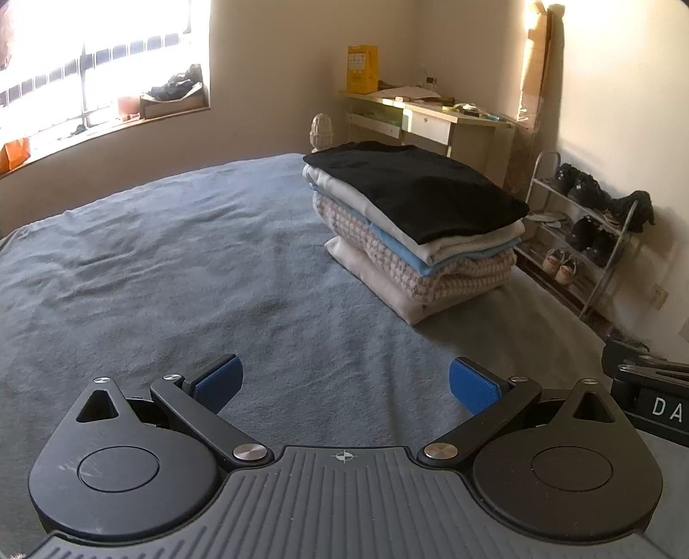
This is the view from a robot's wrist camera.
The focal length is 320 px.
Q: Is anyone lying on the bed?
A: No, nobody is lying on the bed.
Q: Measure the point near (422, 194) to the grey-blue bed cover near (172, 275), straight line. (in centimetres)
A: 38.3 cm
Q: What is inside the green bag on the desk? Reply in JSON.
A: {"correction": "The bag-like item on the desk is yellow, not green", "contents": "not visible"}
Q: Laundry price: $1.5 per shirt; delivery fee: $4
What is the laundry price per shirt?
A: $1.5 per shirt
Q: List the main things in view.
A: Bed, folded cloth stack, desk, shoe rack, window, gripper
